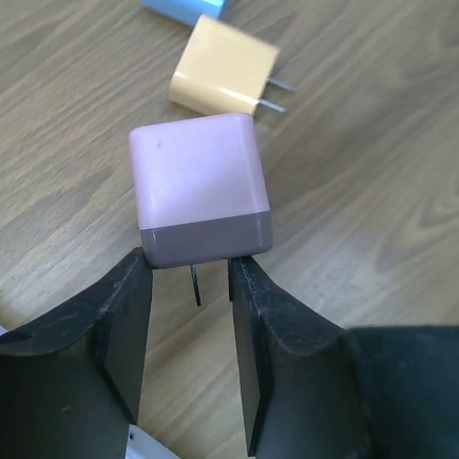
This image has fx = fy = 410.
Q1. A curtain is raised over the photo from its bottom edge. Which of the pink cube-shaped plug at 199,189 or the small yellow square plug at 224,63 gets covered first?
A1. The pink cube-shaped plug.

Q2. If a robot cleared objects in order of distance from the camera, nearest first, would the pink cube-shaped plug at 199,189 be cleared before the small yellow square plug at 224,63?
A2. Yes.

